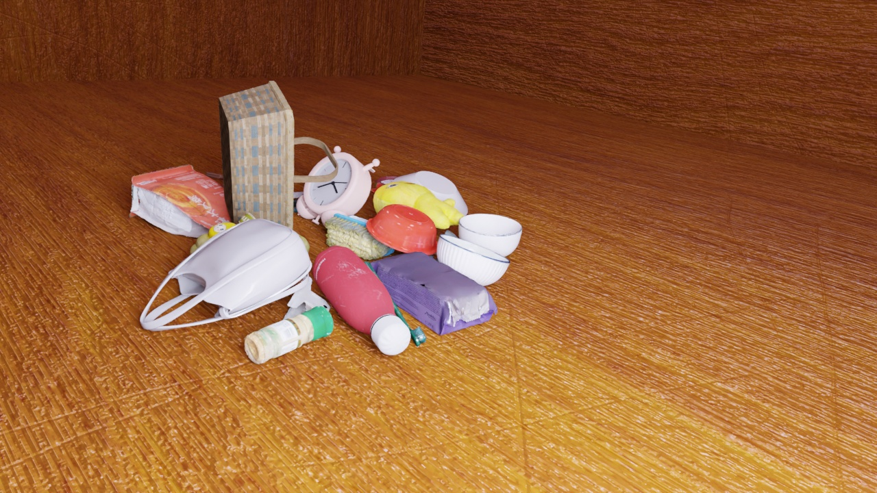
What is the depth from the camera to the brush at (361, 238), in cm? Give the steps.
Edges: (324, 223), (394, 251)
Physical size across the view ≈ 13.2 cm
Size in pixels = √((394 − 324)² + (251 − 223)²) = 75 px
Focal length ≈ 630 px
Depth = focal length × physical size ÷ size in pixels = 630 × 13.2 ÷ 75 = 110.9 cm
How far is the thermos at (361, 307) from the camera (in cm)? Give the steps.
Edges: (321, 251), (403, 351)
Physical size across the view ≈ 17.5 cm
Size in pixels = √((403 − 321)² + (351 − 251)²) = 129 px
Depth = focal length × physical size ÷ size in pixels = 630 × 17.5 ÷ 129 = 85.5 cm
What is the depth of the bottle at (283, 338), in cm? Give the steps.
Edges: (245, 352), (332, 317)
Physical size across the view ≈ 11.7 cm
Size in pixels = √((332 − 245)² + (352 − 317)²) = 94 px
Depth = focal length × physical size ÷ size in pixels = 630 × 11.7 ÷ 94 = 78.4 cm
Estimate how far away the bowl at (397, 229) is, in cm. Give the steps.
Edges: (367, 221), (437, 238)
Physical size across the view ≈ 12.2 cm
Size in pixels = √((437 − 367)² + (238 − 221)²) = 72 px
Depth = focal length × physical size ÷ size in pixels = 630 × 12.2 ÷ 72 = 106.8 cm
